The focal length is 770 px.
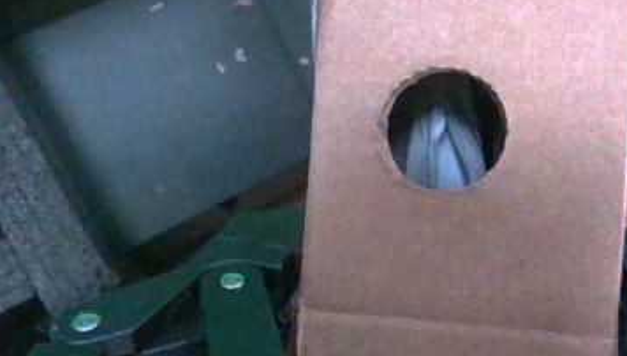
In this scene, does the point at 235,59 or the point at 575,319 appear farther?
the point at 235,59

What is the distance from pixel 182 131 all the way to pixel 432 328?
46.4cm

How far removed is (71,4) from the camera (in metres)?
0.576

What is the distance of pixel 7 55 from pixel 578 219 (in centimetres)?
48.8

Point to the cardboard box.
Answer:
[478, 124]

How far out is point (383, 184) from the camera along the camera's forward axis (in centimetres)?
11.5

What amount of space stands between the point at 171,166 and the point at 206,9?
0.115 meters

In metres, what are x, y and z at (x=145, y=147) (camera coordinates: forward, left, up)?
(0.559, 0.118, 0.022)

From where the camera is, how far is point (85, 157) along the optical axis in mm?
551

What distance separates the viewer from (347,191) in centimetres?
11.6

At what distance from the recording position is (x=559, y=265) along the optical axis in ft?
0.366

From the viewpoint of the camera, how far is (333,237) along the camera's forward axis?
0.383 feet

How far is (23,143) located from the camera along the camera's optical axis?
44.8 centimetres

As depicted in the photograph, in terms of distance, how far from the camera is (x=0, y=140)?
1.460ft

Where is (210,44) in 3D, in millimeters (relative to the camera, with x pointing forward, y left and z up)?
(558, 72, 95)

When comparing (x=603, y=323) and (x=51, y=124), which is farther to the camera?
(x=51, y=124)

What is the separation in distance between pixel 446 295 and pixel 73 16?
47.9cm
